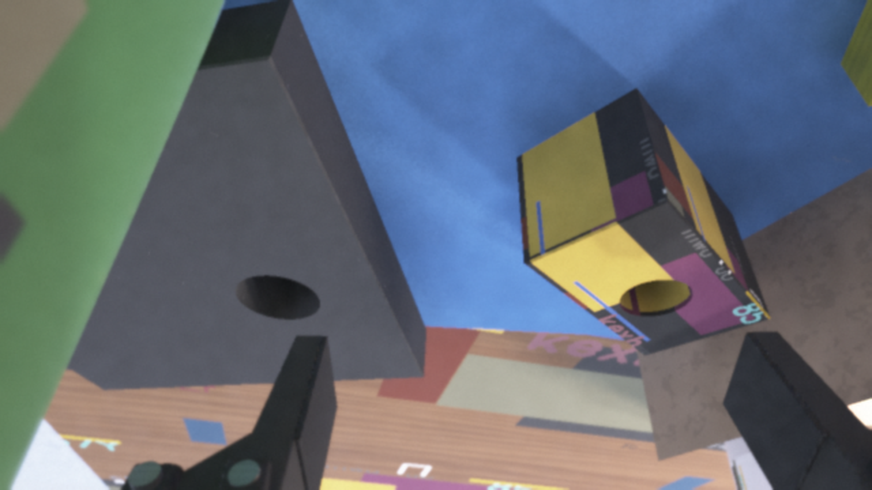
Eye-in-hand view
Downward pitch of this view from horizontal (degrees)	37°
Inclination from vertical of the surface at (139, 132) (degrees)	2°
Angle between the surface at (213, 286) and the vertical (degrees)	90°
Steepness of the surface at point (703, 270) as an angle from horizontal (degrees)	0°
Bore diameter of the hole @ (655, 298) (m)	0.02 metres
